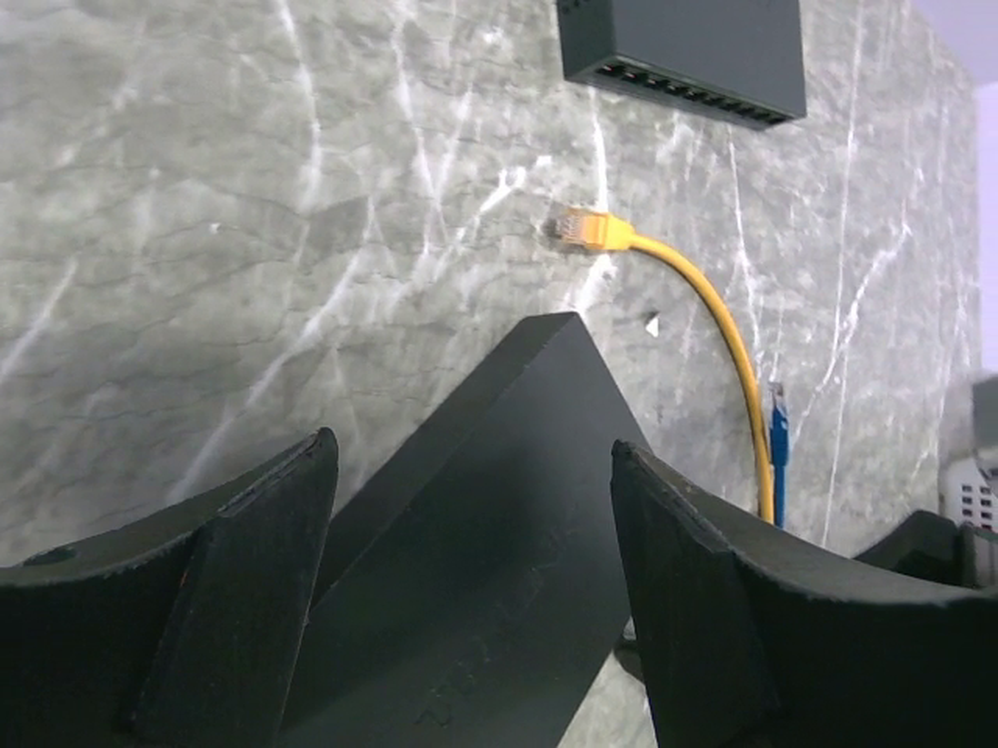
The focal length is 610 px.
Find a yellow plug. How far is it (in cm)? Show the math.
Pixel: (601, 232)
Endpoints: (592, 250), (599, 213)
Apparent size = √((599 - 592)² + (250 - 213)²) = 38 px
Real size ≈ 1.3 cm
Depth = focal length × real size / apparent size = 610 × 1.3 / 38 = 20.9 cm
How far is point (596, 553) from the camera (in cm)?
20.1
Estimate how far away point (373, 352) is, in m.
0.177
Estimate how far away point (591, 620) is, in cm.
19.9
